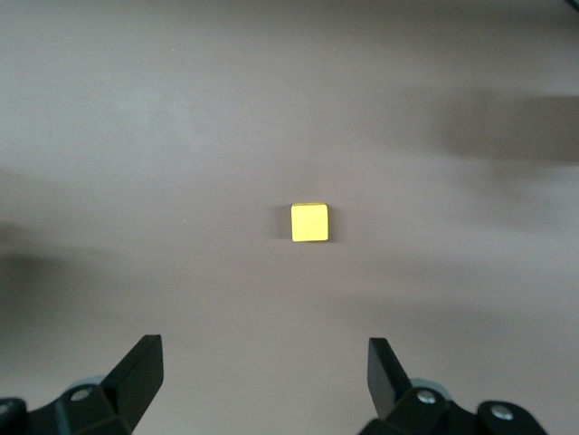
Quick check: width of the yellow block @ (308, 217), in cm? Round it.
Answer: Roughly 5 cm.
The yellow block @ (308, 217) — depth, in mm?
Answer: It's about 490 mm away.
